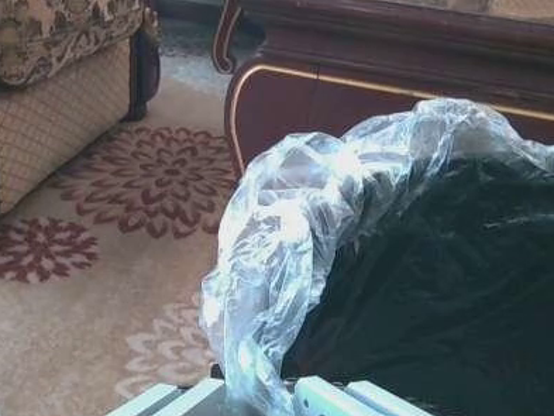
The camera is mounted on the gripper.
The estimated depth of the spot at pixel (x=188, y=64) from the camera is 2.2 m.
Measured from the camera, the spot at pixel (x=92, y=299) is 0.9 m away.
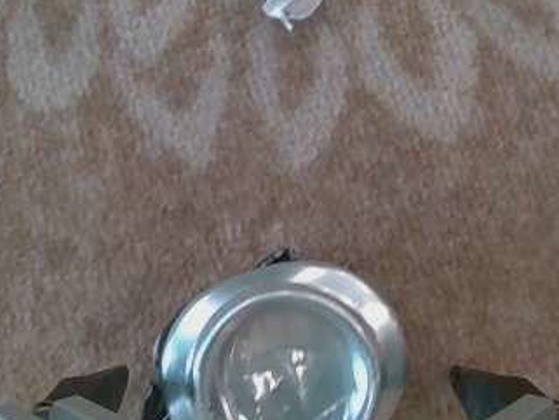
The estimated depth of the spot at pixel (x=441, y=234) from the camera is 0.2 m.
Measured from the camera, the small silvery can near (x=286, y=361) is 0.2 m away.
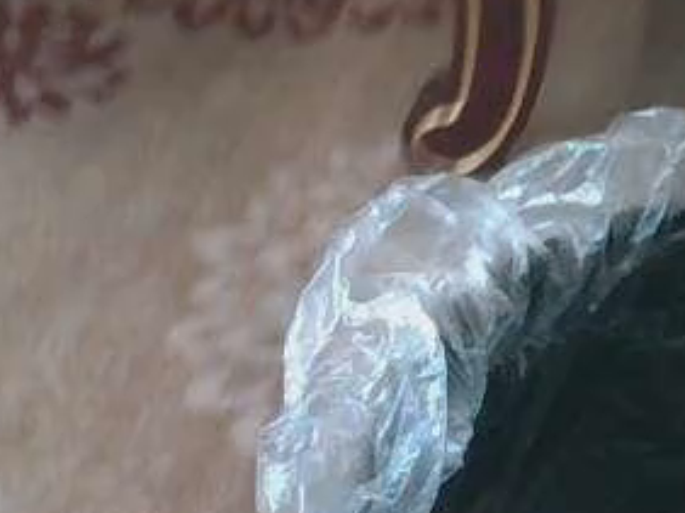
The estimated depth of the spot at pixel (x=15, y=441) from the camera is 0.6 m.
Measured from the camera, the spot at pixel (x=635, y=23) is 1.0 m away.
